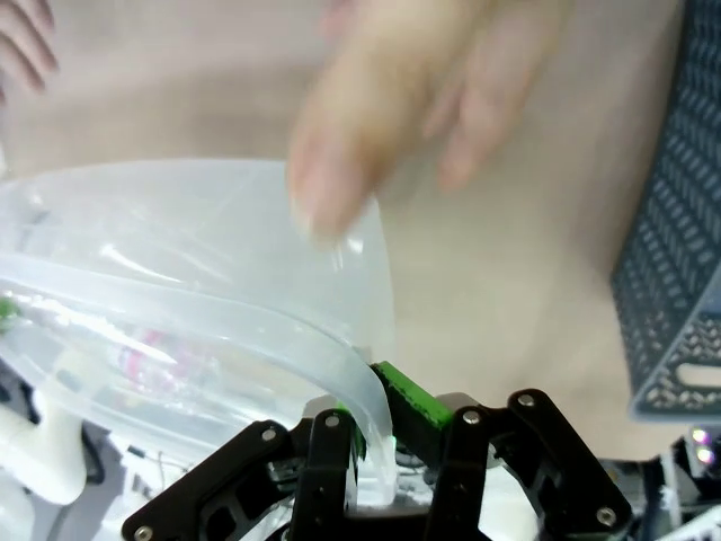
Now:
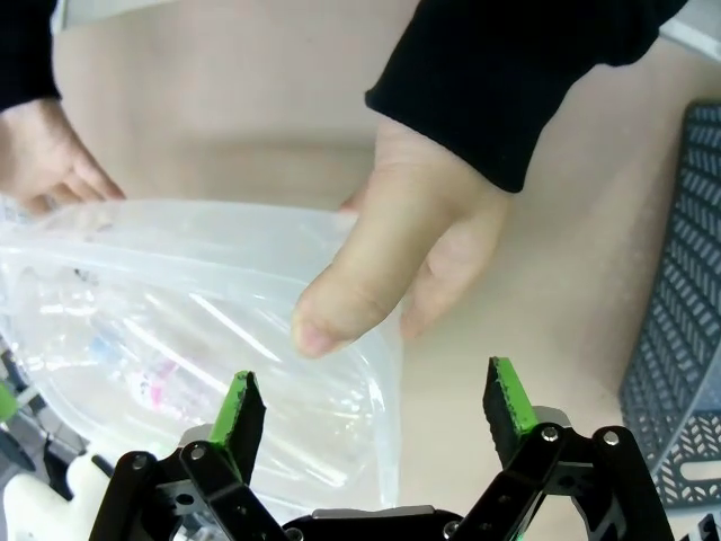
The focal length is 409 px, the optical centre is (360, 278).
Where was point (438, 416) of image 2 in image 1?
[412, 297]
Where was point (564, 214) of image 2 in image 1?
[556, 66]
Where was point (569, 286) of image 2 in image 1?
[560, 149]
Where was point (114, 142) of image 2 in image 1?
[52, 25]
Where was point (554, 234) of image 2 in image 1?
[544, 88]
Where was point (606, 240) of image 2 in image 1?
[603, 100]
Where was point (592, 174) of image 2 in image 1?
[587, 25]
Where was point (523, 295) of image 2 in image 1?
[507, 156]
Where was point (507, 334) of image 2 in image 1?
[489, 201]
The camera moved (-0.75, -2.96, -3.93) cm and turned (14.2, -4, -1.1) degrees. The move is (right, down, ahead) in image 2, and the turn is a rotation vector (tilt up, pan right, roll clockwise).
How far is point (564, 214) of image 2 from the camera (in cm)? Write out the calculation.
Match in image 1: (556, 66)
Lens distortion: too large to triangulate
Estimated depth ≈ 26.8 cm
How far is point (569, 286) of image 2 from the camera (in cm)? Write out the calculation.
Match in image 1: (560, 149)
Lens distortion: too large to triangulate
Estimated depth ≈ 28.9 cm
